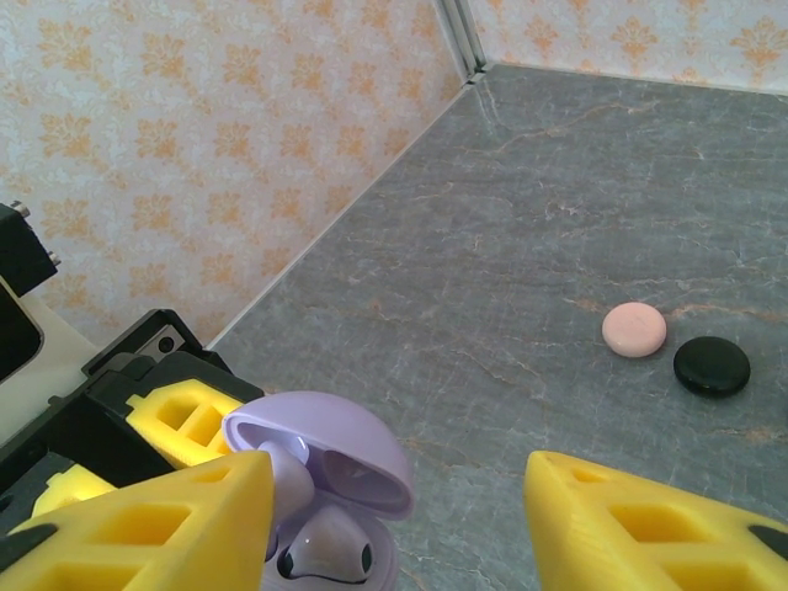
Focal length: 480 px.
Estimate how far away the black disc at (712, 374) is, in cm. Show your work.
Physical size ≈ 4.7 cm
Edge pixels: (712, 336), (712, 397)
Apparent size = 397 - 336 = 61 px
Depth = focal length * physical size / apparent size = 480 * 4.7 / 61 = 37.0 cm
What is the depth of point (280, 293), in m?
0.667
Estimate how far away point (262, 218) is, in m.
0.723
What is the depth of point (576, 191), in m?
0.539
